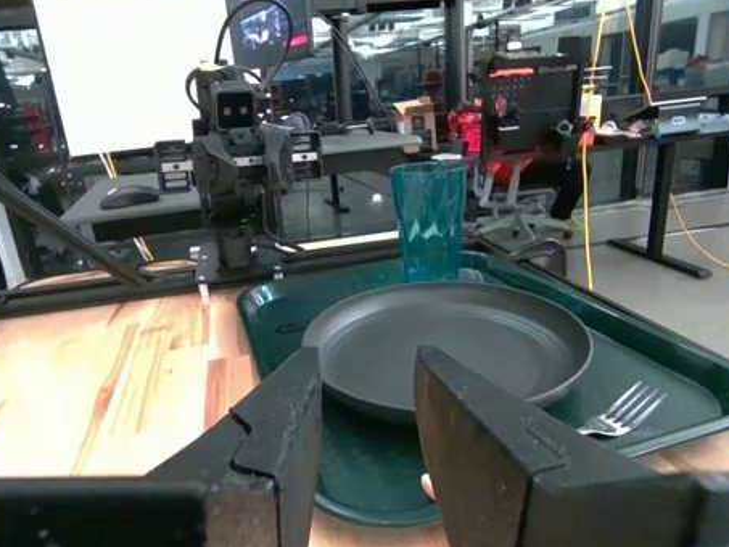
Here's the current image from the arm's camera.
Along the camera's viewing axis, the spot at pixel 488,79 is 86.6 inches out.
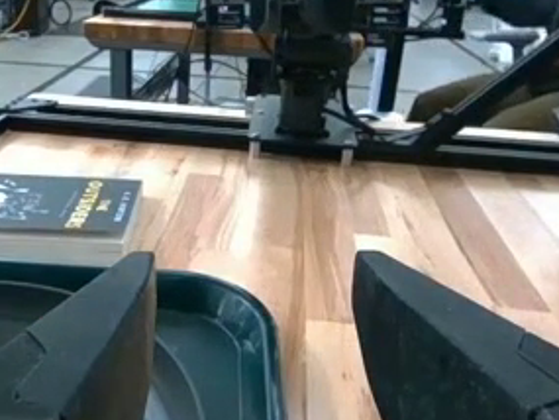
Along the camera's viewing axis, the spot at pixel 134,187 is 23.8 inches out.
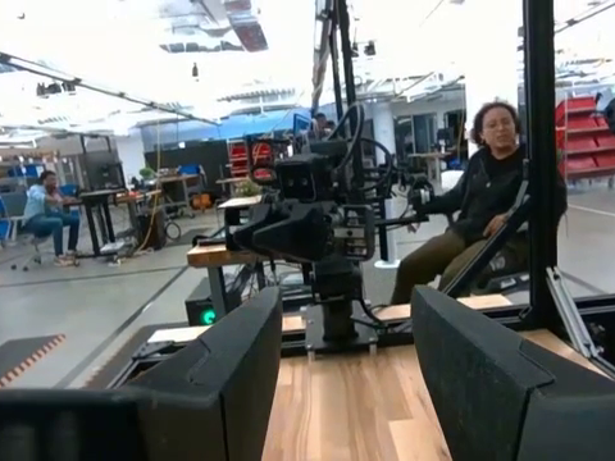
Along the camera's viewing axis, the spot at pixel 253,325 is 3.1 inches out.
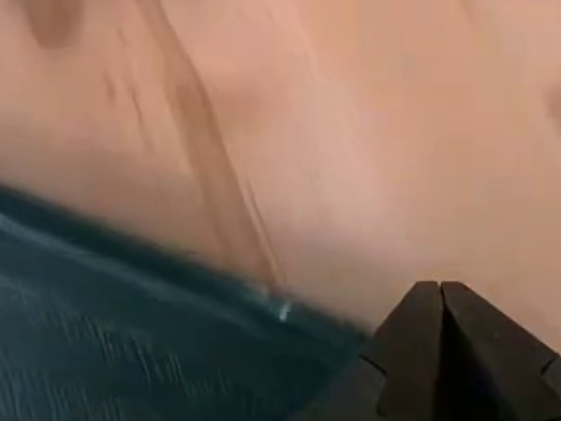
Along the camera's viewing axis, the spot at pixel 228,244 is 6.6 inches out.
